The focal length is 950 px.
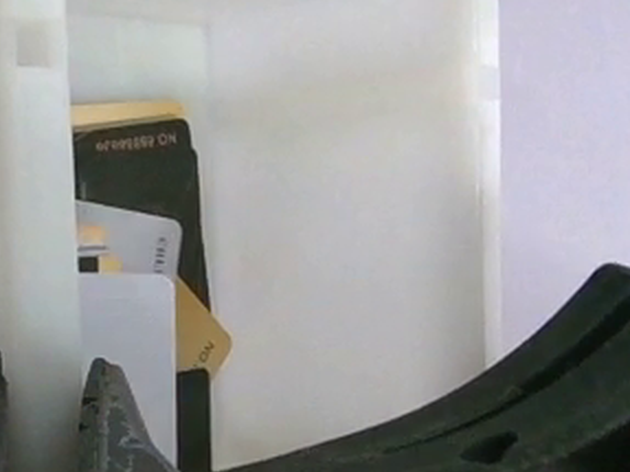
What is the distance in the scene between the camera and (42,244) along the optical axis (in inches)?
4.79

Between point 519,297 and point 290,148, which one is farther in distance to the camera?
point 519,297

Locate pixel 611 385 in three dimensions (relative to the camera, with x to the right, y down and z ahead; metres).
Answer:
(0.045, 0.024, 0.162)

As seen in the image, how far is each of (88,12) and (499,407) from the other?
0.12 metres

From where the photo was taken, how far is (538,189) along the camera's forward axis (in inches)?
23.37

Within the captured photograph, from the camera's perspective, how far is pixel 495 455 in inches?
6.41

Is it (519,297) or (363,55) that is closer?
(363,55)

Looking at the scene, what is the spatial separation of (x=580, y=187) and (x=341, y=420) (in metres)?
0.38

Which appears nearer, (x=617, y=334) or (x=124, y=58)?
(x=617, y=334)

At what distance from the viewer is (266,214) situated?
244mm

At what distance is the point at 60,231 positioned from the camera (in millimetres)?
124

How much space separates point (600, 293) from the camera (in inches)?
7.47

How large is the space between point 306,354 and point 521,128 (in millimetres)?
389

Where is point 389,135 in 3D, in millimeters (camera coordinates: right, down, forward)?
(16, -23, 224)

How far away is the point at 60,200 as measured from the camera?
124 millimetres

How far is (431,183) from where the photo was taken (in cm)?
21.9

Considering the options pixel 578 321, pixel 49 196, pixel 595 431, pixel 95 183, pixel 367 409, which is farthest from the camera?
pixel 367 409

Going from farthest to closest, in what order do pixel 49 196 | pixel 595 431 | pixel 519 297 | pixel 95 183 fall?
pixel 519 297, pixel 95 183, pixel 595 431, pixel 49 196

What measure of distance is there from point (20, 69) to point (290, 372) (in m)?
0.14

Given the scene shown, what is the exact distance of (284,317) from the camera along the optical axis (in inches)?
9.53

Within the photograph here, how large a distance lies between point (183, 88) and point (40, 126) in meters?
0.12

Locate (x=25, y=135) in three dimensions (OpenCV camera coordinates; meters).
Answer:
(-0.038, -0.013, 0.120)

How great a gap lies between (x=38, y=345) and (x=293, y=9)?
13.4cm
